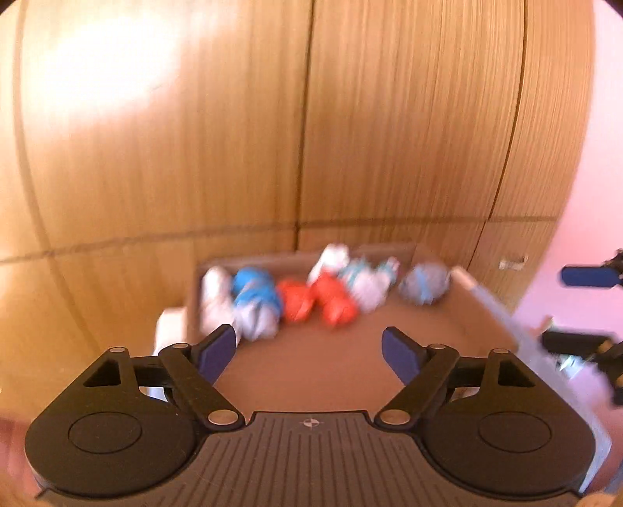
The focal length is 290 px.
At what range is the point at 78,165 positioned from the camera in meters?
0.20

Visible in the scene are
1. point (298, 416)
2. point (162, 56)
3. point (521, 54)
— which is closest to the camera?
point (298, 416)

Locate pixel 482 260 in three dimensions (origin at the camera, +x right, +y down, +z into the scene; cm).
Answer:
(30.1, -0.3, 48.4)

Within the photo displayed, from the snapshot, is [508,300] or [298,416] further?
[508,300]

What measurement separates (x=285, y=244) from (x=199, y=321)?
0.13 m

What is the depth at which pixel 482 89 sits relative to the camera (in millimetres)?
285

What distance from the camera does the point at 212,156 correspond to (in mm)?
256

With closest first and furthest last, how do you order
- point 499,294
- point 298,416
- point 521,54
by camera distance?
1. point 298,416
2. point 521,54
3. point 499,294

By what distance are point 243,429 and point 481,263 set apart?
539 millimetres

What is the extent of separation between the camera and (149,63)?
7.13 inches

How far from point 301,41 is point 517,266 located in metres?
0.60

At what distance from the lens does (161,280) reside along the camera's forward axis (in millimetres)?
310

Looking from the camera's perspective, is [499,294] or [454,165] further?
[499,294]

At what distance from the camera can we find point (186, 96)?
21.3 centimetres

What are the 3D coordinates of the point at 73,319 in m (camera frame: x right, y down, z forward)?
(-0.340, 0.079, 0.292)

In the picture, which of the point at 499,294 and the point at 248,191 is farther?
the point at 499,294

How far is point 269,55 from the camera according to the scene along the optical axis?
215 millimetres

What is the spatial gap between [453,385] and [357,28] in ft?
0.98

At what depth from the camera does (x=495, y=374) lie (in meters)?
0.07

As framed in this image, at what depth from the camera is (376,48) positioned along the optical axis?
23.5cm

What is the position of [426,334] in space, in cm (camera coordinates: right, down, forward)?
(12.0, 8.1, 30.8)

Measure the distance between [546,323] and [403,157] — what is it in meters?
0.60

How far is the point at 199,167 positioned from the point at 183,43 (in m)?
0.12
